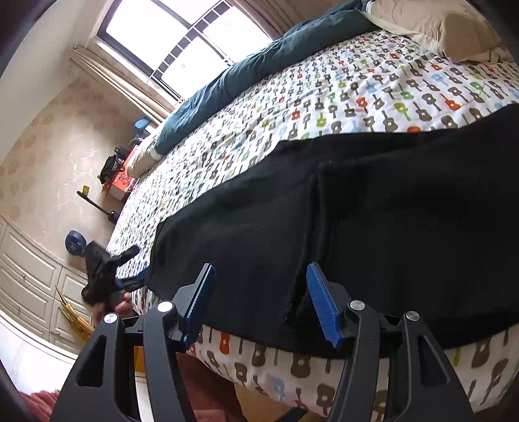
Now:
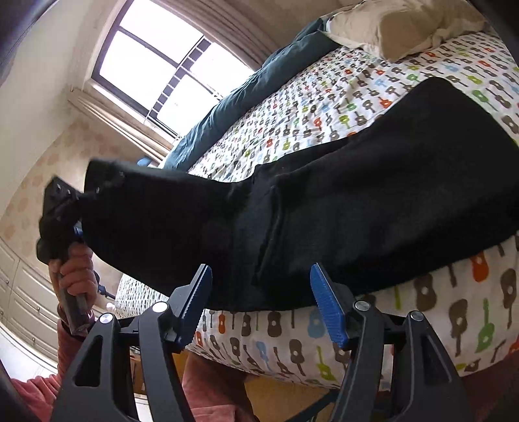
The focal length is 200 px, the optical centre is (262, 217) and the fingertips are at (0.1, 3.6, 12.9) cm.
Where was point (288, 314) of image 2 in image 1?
[323, 359]
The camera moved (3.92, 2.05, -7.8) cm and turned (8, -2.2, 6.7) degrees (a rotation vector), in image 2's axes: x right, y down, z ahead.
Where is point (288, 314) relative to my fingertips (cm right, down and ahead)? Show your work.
Match in image 1: (323, 359)
Lens distortion: too large to triangulate
Estimated depth ≈ 18.4 cm
Right of the camera ≈ 2.7 cm
Down from the camera ≈ 9.8 cm
Offset = (right, down, depth) − fingertips = (2.7, 9.8, 18.4) − (0.1, 3.6, 12.9) = (2.6, 6.2, 5.5) cm
If I closed now, would that point be between the fingertips? no
